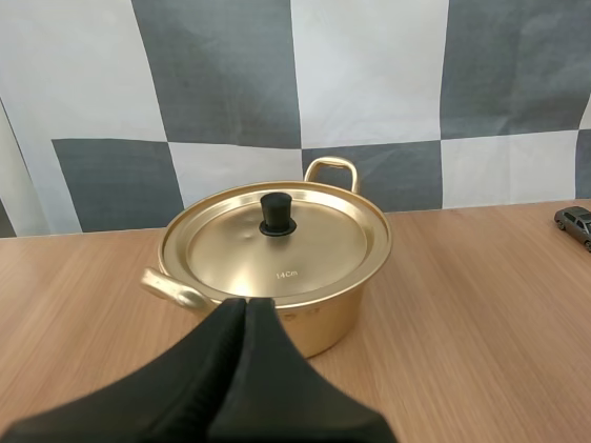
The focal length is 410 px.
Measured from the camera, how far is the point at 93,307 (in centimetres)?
35.3

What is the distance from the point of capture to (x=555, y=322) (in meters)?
0.307

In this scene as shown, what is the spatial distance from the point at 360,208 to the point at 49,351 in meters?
0.265

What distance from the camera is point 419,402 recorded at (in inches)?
10.12

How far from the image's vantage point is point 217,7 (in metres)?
0.399

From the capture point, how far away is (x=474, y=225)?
43.2 cm

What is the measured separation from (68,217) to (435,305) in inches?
18.97

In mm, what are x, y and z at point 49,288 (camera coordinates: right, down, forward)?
(-229, 63, 378)

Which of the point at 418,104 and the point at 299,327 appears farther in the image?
the point at 418,104

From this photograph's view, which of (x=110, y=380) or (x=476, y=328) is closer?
(x=110, y=380)

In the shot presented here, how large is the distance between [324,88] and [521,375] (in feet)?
1.021

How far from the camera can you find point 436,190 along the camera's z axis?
0.463 m

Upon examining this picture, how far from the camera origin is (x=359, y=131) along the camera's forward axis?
44.2cm

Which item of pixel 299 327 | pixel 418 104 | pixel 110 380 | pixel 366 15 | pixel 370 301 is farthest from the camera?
pixel 418 104

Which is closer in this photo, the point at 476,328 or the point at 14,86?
the point at 476,328

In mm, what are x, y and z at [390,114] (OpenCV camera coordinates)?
(103, -116, 440)

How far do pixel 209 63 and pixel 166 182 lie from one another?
0.513 ft

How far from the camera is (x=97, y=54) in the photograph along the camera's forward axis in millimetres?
428

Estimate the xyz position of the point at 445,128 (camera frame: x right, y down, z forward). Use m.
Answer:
(0.165, -0.102, 0.449)

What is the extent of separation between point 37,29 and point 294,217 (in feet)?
1.157

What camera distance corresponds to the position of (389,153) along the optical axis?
45.1cm

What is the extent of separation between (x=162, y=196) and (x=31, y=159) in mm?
178

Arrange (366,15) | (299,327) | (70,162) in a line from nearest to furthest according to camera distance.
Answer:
(299,327) < (366,15) < (70,162)
